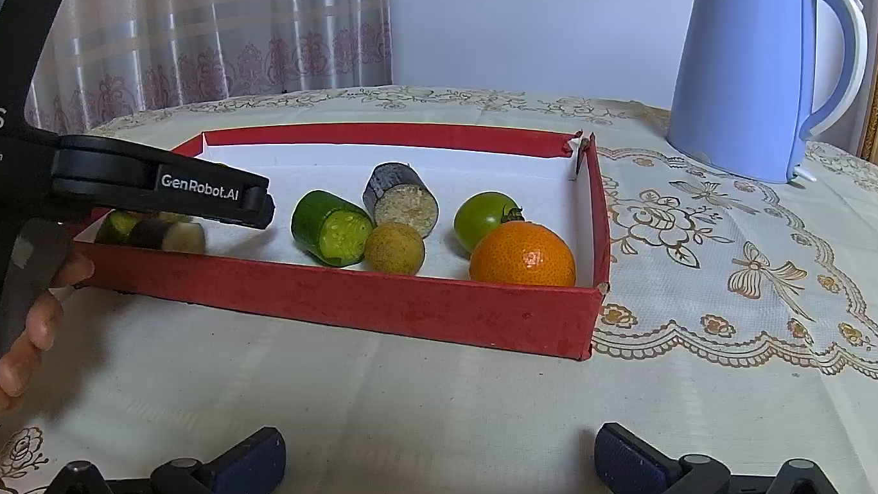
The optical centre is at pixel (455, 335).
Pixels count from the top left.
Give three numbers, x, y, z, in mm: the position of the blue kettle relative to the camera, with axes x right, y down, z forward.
[284, -194, 361]
